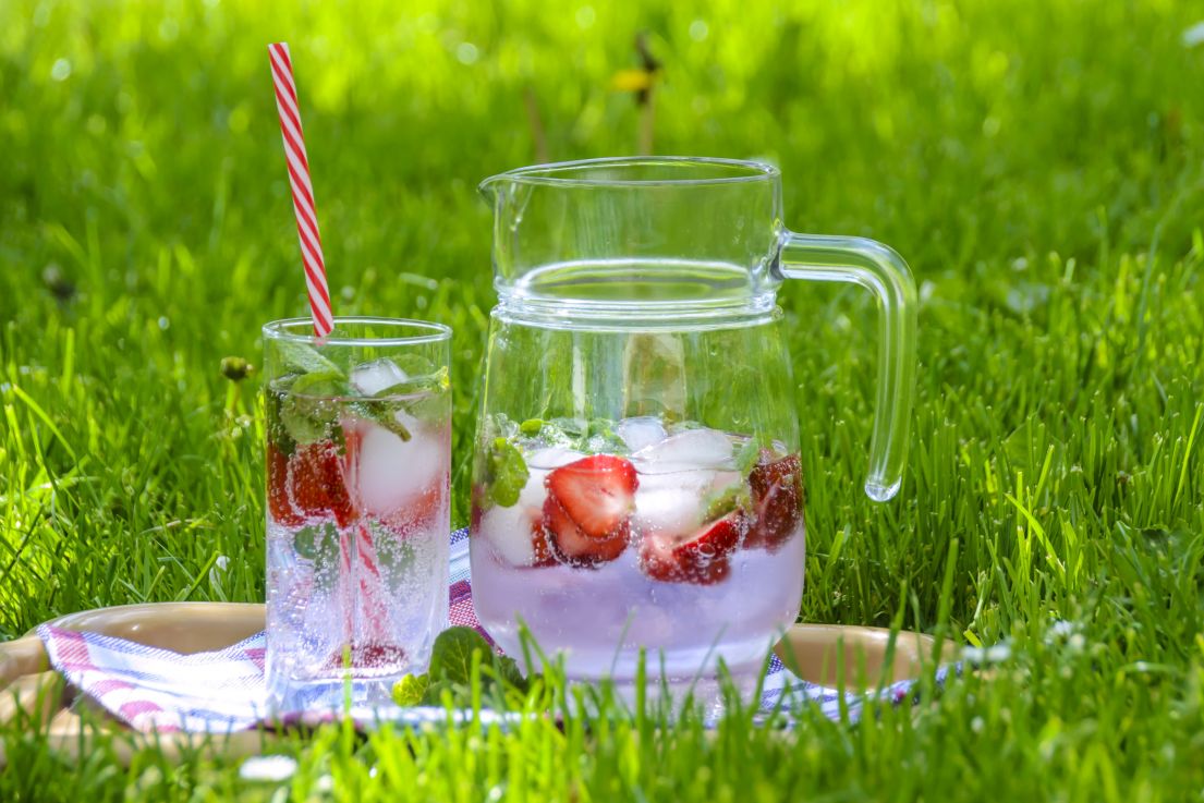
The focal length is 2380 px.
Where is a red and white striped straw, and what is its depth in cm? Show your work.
Location: (301, 190)
Endpoints: (277, 43), (323, 336)
Size in the image = sqrt((323 - 277)^2 + (336 - 43)^2) = 297 px
Real size ≈ 12.2 cm
Distance from the camera = focal length * real size / size in the image = 2380 * 12.2 / 297 = 97.8 cm
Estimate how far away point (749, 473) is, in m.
0.931
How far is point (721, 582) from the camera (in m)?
0.923
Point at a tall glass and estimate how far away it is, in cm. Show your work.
Location: (354, 506)
Endpoints: (343, 704), (365, 318)
Size in the image = sqrt((365 - 343)^2 + (704 - 318)^2) = 387 px
Real size ≈ 15.3 cm
Distance from the camera = focal length * real size / size in the image = 2380 * 15.3 / 387 = 94.1 cm
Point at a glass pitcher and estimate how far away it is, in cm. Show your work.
Location: (657, 413)
Endpoints: (621, 684), (686, 160)
Size in the image = sqrt((686 - 621)^2 + (684 - 160)^2) = 528 px
Real size ≈ 20.8 cm
Distance from the camera = focal length * real size / size in the image = 2380 * 20.8 / 528 = 93.8 cm
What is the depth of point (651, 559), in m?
0.915
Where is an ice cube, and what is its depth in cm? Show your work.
Location: (678, 499)
Endpoints: (634, 516), (738, 473)
Size in the image = sqrt((738 - 634)^2 + (516 - 473)^2) = 113 px
Real size ≈ 4.3 cm
Distance from the camera = focal length * real size / size in the image = 2380 * 4.3 / 113 = 90.6 cm
